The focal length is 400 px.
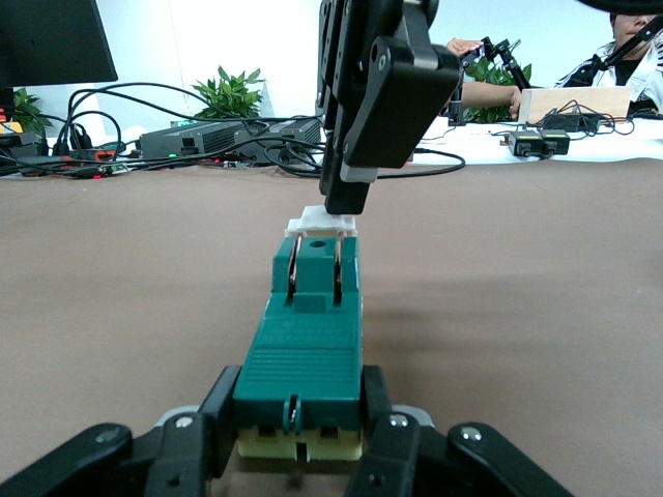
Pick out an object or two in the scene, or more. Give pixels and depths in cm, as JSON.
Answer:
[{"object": "small white lever", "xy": [323, 220], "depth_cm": 22.9}, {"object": "switch", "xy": [307, 343], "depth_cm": 15.5}]

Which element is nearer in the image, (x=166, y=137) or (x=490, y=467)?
(x=490, y=467)

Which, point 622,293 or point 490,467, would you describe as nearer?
point 490,467

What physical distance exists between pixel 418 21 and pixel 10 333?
26.4 centimetres

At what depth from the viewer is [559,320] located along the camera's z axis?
215mm

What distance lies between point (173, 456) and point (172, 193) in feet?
1.555

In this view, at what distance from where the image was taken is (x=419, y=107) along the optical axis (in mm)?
155

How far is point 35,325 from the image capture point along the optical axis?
23.4cm

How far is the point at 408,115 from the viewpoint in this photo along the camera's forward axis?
15.9cm

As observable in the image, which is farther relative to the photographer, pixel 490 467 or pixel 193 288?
pixel 193 288

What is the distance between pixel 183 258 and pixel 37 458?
7.26 inches

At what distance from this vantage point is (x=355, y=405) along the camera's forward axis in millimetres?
129

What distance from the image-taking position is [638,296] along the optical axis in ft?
0.769

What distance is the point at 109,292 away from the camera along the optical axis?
269 millimetres

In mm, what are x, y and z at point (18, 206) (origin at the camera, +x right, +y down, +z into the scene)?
(-391, -58, 492)

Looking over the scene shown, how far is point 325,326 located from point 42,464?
0.098 metres

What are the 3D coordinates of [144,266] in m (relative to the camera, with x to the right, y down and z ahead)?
(-0.145, 0.010, 0.305)

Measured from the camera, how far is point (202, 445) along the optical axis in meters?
0.102
